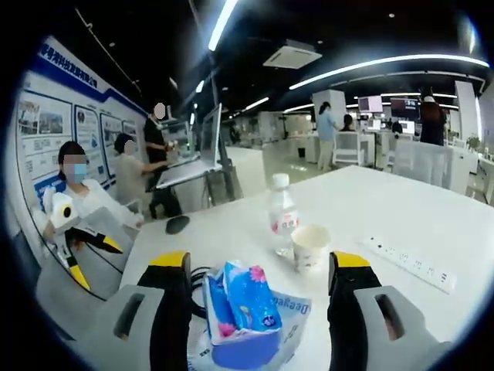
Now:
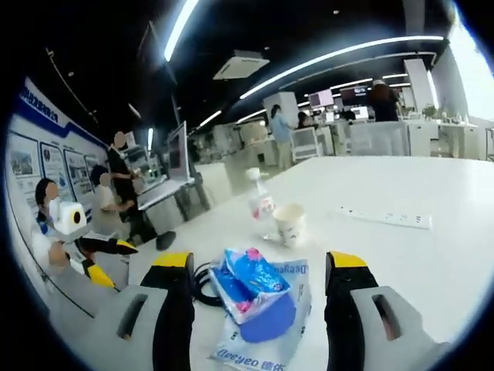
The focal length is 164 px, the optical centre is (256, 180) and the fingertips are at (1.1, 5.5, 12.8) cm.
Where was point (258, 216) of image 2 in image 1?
[277, 230]
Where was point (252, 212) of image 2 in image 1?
[271, 224]
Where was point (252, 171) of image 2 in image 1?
[280, 178]
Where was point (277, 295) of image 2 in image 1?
[263, 332]
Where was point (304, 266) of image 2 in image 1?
[307, 306]
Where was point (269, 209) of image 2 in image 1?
[291, 225]
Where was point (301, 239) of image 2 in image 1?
[316, 269]
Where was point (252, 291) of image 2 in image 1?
[236, 320]
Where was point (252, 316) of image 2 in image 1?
[230, 342]
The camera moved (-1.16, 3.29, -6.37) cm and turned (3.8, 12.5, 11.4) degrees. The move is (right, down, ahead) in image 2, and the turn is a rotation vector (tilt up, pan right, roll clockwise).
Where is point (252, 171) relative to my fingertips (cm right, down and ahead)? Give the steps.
In image 1: (280, 178)
Lens distortion: small
Corrected for the turn = (280, 178) rotated by (-3.8, -12.5, -11.4) degrees = (244, 188)
Disparity in y = 188 - 171 = 17 px
Pixels from centre = 188 - 180 = 8 px
Depth = (focal length * move down - pixels from centre * move ahead) / disparity = (164 * 3.29 - 8 * (-6.37)) / 17 = (539.56 - (-50.96)) / 17 = 590.52 / 17 = 34.7 cm
Right of the camera = (x - centre x) * depth / focal length = (252 - 256) * 34.7 / 164 = -0.8 cm
Down from the camera = (y - centre y) * depth / focal length = (171 - 180) * 34.7 / 164 = -1.9 cm
From the fingertips = (right, down, depth) - fingertips = (-0.8, -1.9, 34.7) - (1.1, 5.5, 12.8) = (-1.9, -7.4, 21.9) cm
Between the fingers? no
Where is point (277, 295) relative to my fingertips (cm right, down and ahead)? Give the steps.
In image 1: (263, 332)
Lens distortion: too large to triangulate
Depth by eye: about 19.3 cm
Right of the camera: about 3.0 cm
Down from the camera: about 16.8 cm
From the fingertips = (right, down, depth) - fingertips = (3.0, 16.8, 19.3) - (1.1, 5.5, 12.8) = (1.9, 11.3, 6.5) cm
Between the fingers? no
